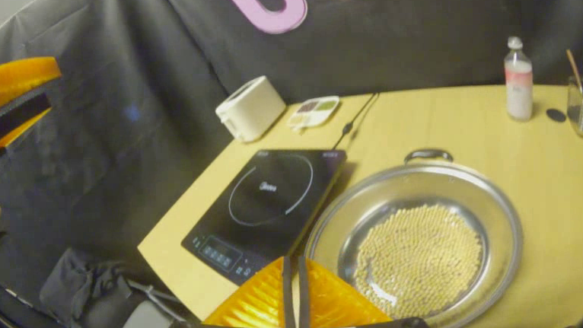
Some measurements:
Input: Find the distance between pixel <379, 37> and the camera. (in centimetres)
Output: 51.1 centimetres
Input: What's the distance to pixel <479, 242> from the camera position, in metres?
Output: 0.239 metres
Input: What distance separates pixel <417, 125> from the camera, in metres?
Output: 0.492 metres
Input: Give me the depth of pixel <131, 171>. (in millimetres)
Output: 808 millimetres
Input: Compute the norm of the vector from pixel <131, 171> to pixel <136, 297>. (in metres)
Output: 0.651 metres
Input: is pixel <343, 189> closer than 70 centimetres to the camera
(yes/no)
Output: Yes
